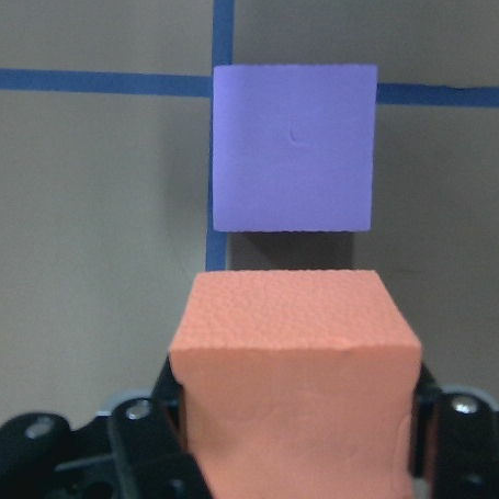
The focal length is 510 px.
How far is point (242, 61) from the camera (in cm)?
24.5
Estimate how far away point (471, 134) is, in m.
0.25
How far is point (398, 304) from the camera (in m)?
0.26
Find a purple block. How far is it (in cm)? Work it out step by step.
Position in the image: (292, 125)
Endpoints: (295, 66), (295, 230)
Span in the image = 230 - 66 = 164 px
Physical span ≈ 5.9 cm
Depth = focal length · physical span / span in the image = 510 · 5.9 / 164 = 18.3 cm
